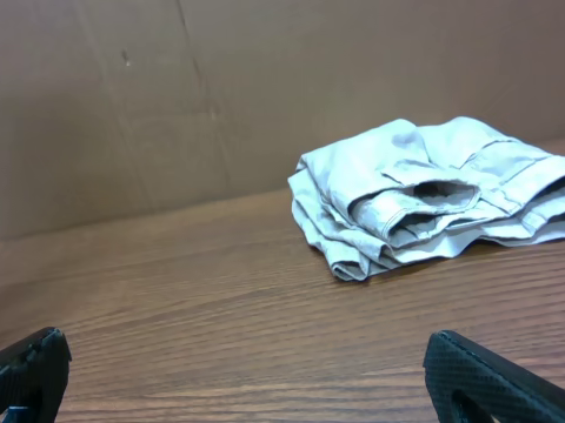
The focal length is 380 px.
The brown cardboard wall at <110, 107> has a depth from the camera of 23 in.
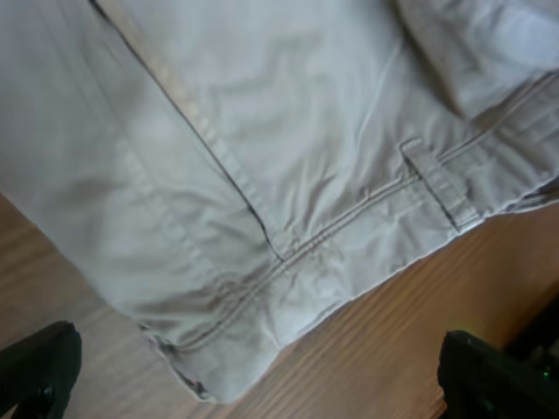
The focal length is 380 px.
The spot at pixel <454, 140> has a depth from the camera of 10 in.
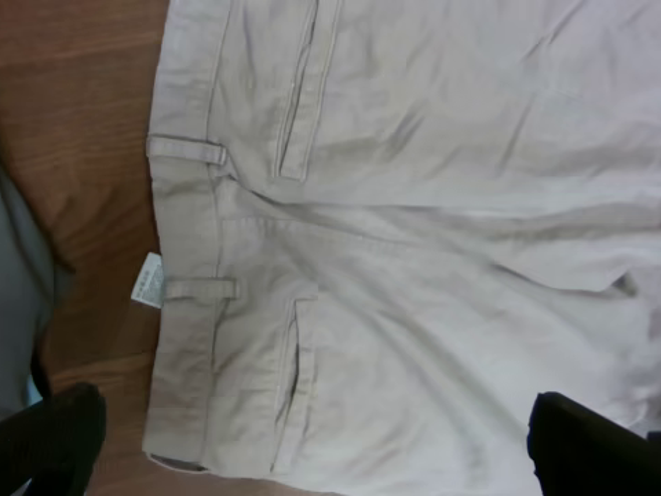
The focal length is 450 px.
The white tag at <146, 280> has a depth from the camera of 13 in.
